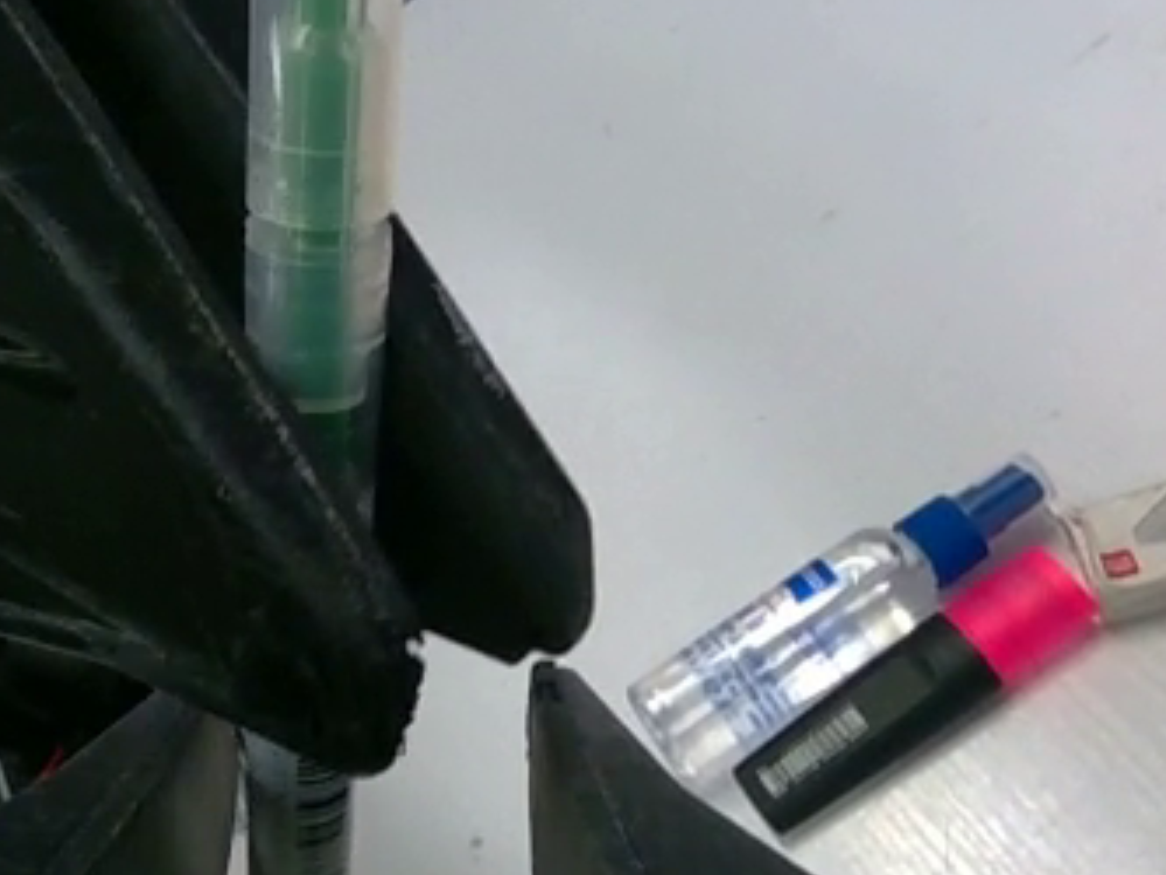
Euclidean the marker located at (1034, 610)–the blue cap located at (954, 530) (m) = 0.030
the marker located at (1034, 610) grasp width (m) = 0.027
est. length of the marker located at (1034, 610) (m) = 0.104
